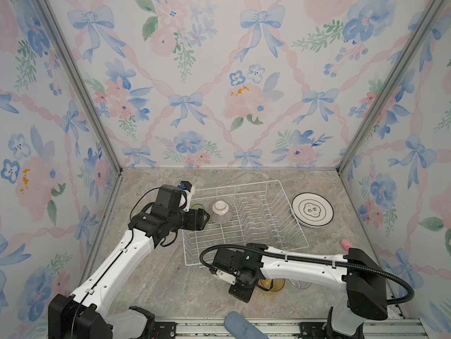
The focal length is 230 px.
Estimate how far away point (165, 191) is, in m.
0.595
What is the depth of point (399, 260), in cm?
87.7
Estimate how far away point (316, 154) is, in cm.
119.7
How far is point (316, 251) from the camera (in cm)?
94.0
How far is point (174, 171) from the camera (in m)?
1.223
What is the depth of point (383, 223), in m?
0.958
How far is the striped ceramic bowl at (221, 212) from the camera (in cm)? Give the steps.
True span ≈ 10.4 cm
Opposite edges: (221, 199), (221, 224)
Apparent span = 224 - 199 = 25 px
Depth = focal length · true span / apparent span = 230 · 10.4 / 25 = 95.7 cm
